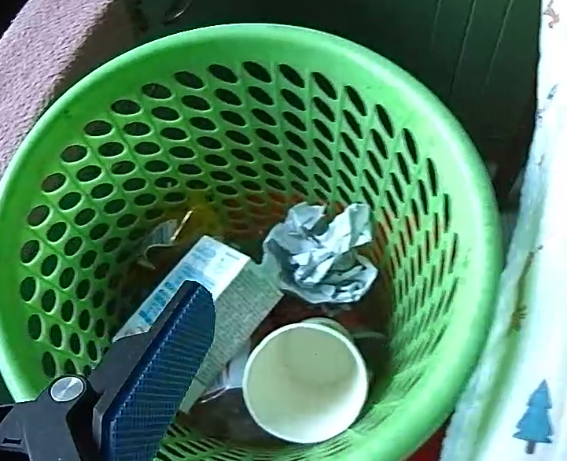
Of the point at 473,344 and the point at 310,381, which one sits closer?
the point at 473,344

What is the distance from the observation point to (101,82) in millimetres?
281

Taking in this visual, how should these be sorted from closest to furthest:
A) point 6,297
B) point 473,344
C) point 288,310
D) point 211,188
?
point 473,344
point 6,297
point 288,310
point 211,188

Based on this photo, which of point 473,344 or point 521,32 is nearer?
point 473,344

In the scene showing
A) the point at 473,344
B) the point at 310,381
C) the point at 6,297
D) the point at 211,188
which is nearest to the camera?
the point at 473,344

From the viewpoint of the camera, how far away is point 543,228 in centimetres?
22.9

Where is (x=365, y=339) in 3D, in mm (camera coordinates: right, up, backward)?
(55, -78, -334)

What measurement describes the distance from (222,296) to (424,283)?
4.87 inches

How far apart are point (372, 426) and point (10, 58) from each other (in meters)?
0.369

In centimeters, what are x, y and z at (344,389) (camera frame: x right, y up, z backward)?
(3.1, -9.2, -27.0)

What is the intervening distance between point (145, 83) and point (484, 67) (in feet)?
2.413

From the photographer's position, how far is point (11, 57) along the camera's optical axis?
33.8 cm

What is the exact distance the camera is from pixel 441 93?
909mm

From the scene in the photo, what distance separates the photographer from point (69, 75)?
330mm

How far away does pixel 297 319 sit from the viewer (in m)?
0.347

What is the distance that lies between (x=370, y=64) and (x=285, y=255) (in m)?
0.155

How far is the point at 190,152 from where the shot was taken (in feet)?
1.172

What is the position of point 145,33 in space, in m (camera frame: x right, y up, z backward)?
(-0.142, 0.183, -0.435)

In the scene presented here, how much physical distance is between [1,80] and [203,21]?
314mm

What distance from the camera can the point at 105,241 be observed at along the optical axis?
34.0 cm

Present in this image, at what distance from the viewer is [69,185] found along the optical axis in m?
0.294

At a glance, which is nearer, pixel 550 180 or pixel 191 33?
pixel 550 180
